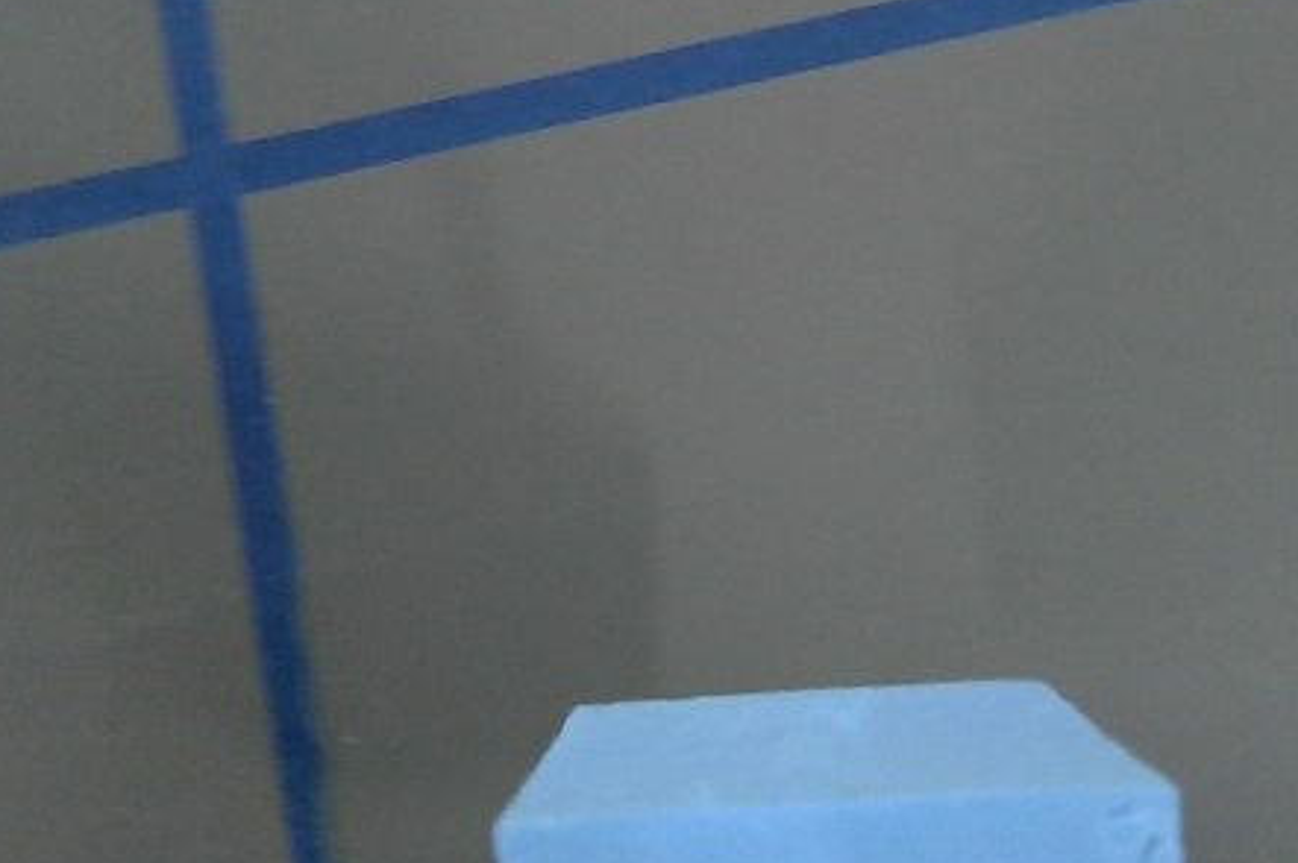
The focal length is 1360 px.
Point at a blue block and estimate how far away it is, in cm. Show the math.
Position in the image: (864, 840)
Opposite edges: (494, 838), (1179, 838)
Size in the image = 1179 - 494 = 685 px
Physical size ≈ 7.0 cm
Distance from the camera = focal length × physical size / size in the image = 1360 × 7.0 / 685 = 13.9 cm
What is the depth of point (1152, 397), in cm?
25.7
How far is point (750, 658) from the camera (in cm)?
25.5
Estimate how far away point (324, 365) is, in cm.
25.9
